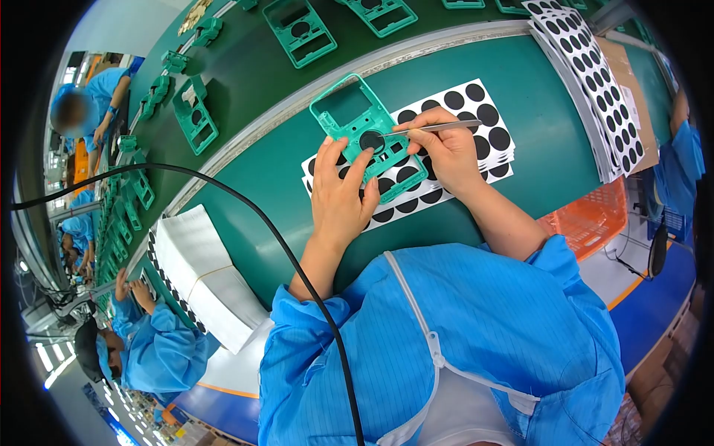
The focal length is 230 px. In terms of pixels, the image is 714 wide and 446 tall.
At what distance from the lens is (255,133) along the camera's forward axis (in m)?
0.347

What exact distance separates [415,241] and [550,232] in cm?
59.1

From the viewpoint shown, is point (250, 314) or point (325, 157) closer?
point (325, 157)

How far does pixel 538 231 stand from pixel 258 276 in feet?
1.619

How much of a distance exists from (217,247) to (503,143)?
53.7 cm

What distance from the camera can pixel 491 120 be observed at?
0.854 feet

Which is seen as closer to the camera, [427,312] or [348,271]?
[427,312]

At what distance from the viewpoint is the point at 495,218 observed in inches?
9.84

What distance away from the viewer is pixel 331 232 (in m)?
0.307

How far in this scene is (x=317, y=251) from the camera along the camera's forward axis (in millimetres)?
310

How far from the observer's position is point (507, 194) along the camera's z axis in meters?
0.284

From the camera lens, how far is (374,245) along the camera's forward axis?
35.6cm

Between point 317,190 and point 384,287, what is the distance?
0.152 m

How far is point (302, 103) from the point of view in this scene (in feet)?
1.043

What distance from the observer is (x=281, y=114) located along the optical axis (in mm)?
330

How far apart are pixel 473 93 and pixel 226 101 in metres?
0.452

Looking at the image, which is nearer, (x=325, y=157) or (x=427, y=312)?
(x=427, y=312)

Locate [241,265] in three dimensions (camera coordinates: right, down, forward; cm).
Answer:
(-25.0, 7.0, 42.6)

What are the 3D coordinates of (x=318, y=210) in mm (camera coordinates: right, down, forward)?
(-58, -29, 307)

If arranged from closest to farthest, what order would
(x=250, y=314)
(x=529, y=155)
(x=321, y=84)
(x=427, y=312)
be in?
(x=427, y=312), (x=529, y=155), (x=321, y=84), (x=250, y=314)

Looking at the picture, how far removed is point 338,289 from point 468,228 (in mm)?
230

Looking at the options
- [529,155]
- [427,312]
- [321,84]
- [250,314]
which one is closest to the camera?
[427,312]

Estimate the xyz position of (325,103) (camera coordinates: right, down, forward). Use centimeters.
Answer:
(-5.6, -19.5, 30.8)
